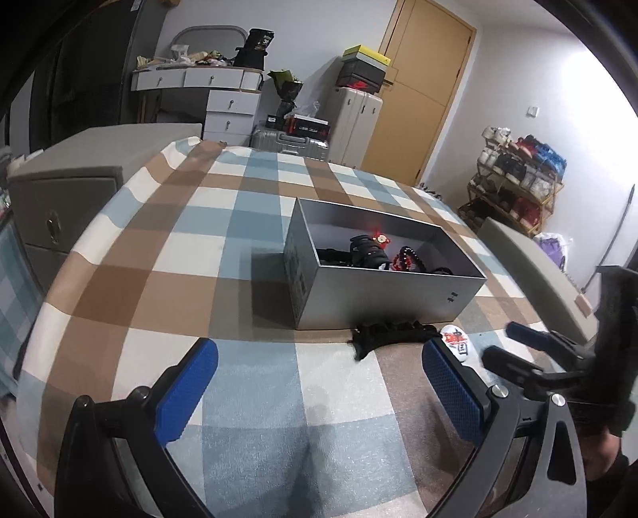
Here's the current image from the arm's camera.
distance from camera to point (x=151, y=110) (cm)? 129.3 cm
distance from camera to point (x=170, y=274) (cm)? 18.6 cm
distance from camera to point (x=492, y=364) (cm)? 13.5 cm
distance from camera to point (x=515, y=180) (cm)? 109.6 cm
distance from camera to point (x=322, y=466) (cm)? 11.1 cm
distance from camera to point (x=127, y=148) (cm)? 27.8 cm
